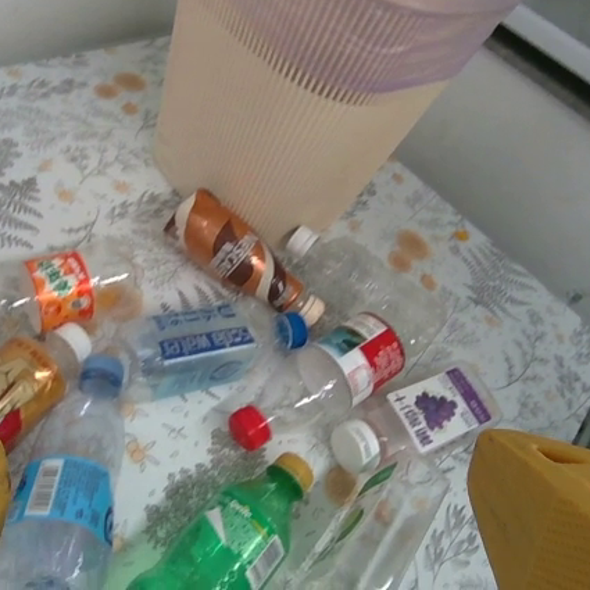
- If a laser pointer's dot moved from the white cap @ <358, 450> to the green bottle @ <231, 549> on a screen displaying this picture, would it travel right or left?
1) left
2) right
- 1
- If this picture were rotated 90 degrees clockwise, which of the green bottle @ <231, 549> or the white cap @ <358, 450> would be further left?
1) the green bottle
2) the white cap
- 1
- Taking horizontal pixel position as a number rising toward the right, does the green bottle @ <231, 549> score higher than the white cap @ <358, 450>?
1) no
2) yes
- 1
